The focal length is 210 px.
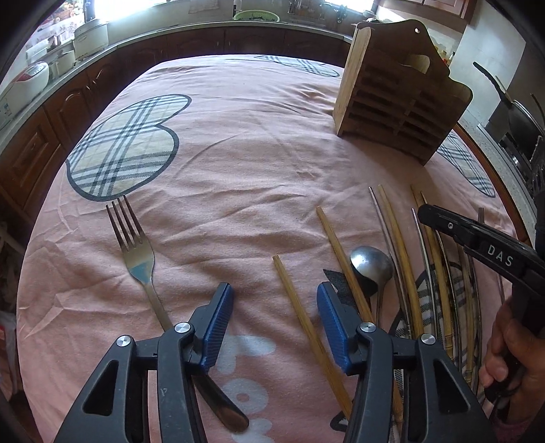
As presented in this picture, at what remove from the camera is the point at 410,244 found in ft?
0.564

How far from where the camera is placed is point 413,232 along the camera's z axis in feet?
0.589

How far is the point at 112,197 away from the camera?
164mm

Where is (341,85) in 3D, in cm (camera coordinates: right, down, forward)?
(9.7, -19.1, 24.9)

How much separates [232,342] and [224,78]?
398 mm

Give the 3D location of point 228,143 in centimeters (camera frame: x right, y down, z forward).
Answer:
(-4.5, -8.1, 21.3)

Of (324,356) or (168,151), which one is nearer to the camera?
(324,356)

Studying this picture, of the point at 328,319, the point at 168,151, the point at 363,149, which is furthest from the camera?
the point at 363,149

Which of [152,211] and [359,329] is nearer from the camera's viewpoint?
[359,329]

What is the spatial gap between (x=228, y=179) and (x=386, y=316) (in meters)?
0.173

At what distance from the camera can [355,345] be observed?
72mm

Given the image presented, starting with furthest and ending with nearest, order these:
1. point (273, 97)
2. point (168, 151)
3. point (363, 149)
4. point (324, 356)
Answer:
1. point (273, 97)
2. point (363, 149)
3. point (168, 151)
4. point (324, 356)

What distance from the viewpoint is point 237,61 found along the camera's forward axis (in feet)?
1.307

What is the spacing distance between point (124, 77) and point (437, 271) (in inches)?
69.56

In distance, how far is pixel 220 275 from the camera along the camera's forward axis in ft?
0.461

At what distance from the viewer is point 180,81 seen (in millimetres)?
311

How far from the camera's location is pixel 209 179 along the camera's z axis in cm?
18.5

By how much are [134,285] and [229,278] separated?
7.2 centimetres

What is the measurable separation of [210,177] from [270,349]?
0.483ft

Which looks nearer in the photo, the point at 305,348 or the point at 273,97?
the point at 305,348

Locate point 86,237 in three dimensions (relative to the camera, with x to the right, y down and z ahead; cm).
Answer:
(-16.5, 1.3, 13.8)

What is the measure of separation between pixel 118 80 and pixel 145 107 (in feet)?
4.226

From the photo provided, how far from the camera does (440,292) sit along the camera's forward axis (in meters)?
0.148
